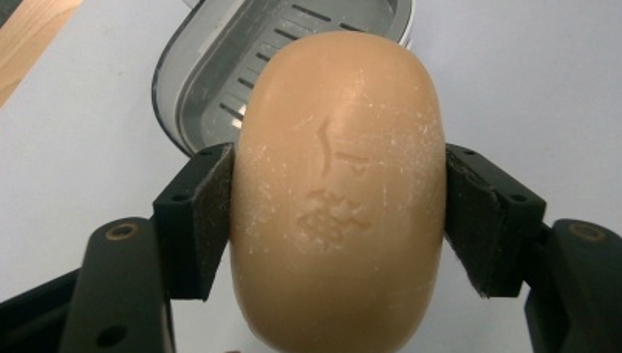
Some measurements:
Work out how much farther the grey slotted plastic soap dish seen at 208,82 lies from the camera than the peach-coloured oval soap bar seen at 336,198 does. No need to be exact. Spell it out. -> Nine centimetres
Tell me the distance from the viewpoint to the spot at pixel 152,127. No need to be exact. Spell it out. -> Twenty centimetres
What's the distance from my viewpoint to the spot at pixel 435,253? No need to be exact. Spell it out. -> Eight centimetres
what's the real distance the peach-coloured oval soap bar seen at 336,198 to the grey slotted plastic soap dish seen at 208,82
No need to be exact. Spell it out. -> Twelve centimetres
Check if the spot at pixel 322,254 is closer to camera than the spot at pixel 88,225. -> Yes
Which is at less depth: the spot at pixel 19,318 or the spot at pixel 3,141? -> The spot at pixel 19,318
